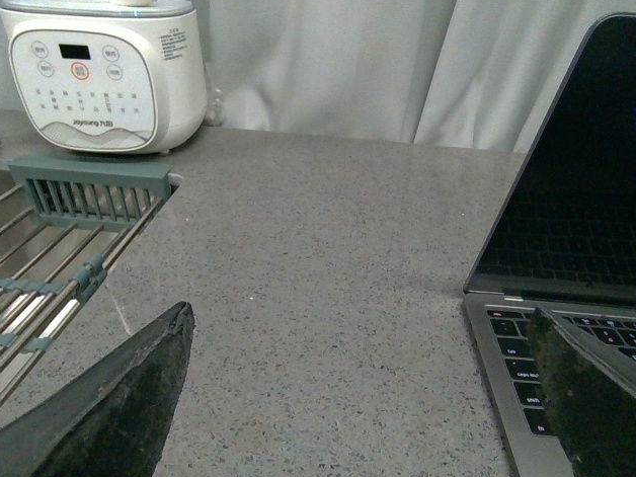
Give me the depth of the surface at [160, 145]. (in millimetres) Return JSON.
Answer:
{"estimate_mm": 520}
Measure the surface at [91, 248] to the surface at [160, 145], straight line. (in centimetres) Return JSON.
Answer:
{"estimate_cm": 16.0}
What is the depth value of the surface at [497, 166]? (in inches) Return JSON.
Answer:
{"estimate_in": 23.1}
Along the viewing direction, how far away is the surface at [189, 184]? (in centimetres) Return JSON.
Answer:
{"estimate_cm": 48.5}
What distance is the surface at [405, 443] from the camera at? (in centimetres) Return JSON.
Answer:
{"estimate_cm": 23.2}
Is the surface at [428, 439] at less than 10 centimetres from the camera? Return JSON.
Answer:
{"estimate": false}
